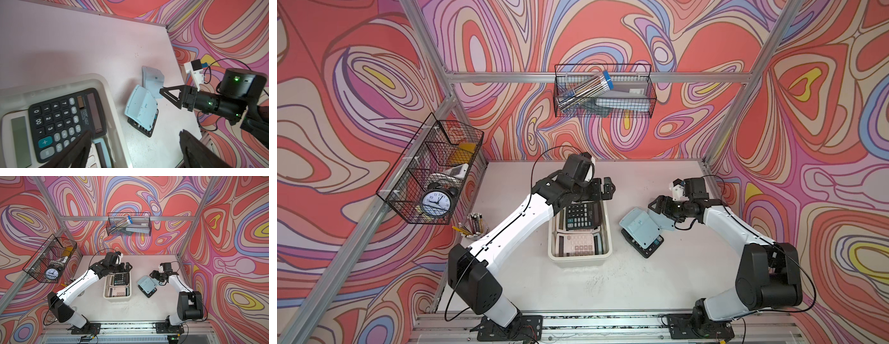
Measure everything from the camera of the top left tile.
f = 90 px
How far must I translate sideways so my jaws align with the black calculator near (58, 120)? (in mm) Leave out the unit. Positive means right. -178
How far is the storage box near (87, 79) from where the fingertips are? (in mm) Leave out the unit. 150
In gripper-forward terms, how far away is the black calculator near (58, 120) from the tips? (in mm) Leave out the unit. 95
